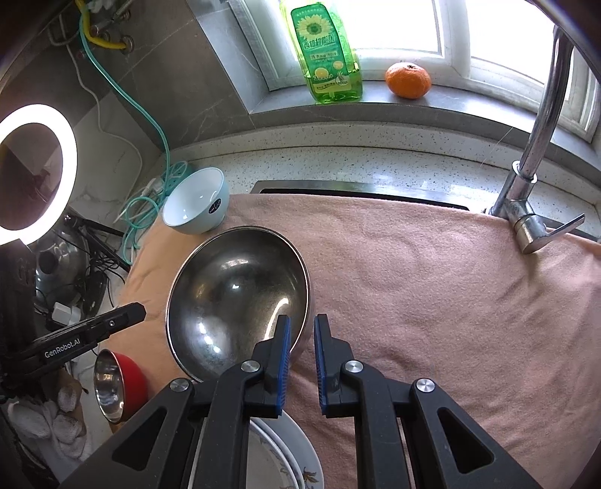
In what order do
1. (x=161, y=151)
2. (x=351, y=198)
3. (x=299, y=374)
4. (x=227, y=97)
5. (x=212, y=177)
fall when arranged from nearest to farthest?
(x=299, y=374), (x=351, y=198), (x=212, y=177), (x=227, y=97), (x=161, y=151)

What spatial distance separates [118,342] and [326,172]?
0.468m

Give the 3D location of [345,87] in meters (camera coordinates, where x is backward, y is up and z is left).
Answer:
(-0.283, 0.270, -0.068)

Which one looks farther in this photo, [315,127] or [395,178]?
[315,127]

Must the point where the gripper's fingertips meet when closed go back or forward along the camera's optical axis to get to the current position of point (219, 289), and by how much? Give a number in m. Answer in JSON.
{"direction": "forward", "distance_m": 0.060}

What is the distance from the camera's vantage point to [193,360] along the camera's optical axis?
159 mm

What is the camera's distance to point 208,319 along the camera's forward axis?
0.183 meters

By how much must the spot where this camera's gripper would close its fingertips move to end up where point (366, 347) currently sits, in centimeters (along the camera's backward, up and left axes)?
(-6.7, -4.2, -5.7)

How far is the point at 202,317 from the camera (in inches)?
7.20

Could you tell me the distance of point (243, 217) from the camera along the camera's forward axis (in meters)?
0.321

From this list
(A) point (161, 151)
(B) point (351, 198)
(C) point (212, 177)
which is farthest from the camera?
(A) point (161, 151)

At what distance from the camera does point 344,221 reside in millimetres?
269

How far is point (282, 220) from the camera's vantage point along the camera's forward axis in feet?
0.971

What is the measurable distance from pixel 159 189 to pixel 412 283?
539 mm

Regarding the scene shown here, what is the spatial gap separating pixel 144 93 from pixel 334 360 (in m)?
0.630

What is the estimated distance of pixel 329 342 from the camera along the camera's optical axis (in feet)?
0.310

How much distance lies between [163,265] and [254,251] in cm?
23.4

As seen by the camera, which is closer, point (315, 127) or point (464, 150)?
point (464, 150)

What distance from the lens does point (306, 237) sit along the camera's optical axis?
272 millimetres

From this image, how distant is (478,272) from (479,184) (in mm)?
180

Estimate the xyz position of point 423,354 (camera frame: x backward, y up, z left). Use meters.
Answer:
(-0.179, -0.085, -0.111)

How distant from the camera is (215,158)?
0.499 metres

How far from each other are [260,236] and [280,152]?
1.039ft

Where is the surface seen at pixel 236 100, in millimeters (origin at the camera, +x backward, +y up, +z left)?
(-353, 308, 125)

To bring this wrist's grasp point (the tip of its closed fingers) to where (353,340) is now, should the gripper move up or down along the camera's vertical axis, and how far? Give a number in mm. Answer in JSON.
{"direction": "down", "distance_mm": 36}

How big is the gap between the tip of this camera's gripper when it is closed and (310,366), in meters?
0.098

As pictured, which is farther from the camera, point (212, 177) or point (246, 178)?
point (246, 178)
